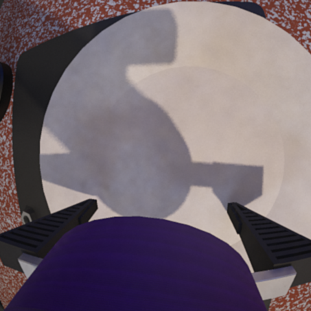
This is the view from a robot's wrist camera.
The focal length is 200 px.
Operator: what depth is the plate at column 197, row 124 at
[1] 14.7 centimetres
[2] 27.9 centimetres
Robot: [1]
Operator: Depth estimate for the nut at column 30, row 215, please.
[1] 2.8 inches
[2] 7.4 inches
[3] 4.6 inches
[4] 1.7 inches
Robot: [2]
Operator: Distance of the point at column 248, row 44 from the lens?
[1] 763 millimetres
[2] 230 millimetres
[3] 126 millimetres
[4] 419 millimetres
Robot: [3]
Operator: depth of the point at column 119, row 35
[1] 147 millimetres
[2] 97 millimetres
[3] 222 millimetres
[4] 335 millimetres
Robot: [1]
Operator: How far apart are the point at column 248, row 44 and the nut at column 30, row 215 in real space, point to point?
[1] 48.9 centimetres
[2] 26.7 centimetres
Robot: [2]
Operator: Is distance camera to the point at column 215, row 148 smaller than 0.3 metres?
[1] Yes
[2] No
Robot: [1]
